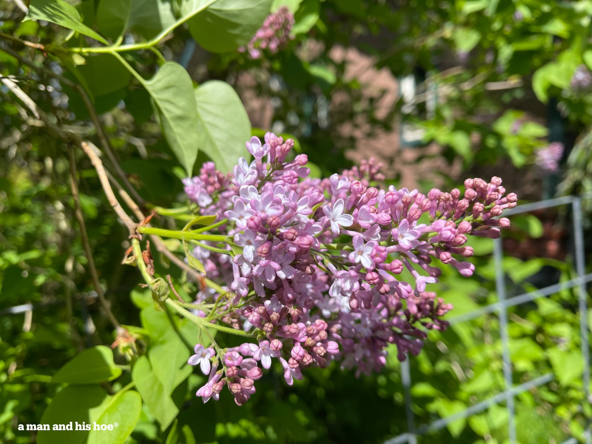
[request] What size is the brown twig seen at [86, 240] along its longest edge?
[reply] ~8.3 cm.
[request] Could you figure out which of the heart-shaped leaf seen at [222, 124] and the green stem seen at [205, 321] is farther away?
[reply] The heart-shaped leaf.
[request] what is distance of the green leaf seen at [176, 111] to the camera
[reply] ~24.1 cm.
